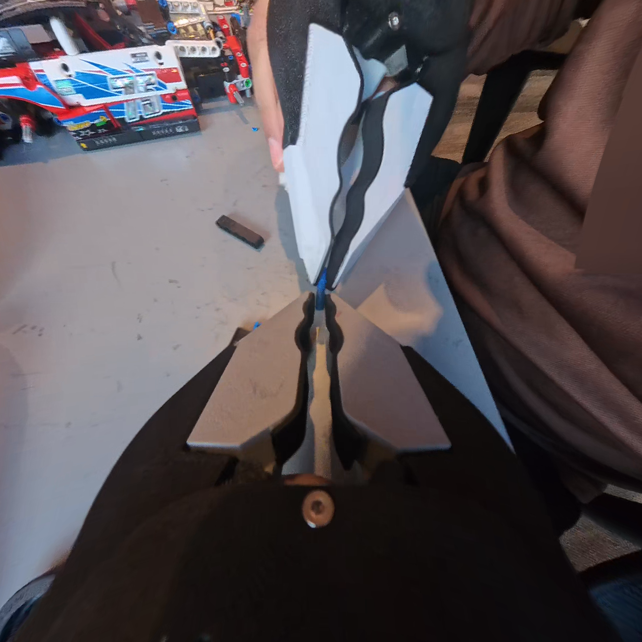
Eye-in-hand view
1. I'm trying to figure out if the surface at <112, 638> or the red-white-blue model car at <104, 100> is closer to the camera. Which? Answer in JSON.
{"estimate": "surface at <112, 638>"}
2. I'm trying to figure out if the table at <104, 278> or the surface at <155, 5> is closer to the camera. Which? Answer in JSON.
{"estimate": "table at <104, 278>"}
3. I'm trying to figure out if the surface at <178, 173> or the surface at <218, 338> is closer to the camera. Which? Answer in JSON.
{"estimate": "surface at <218, 338>"}
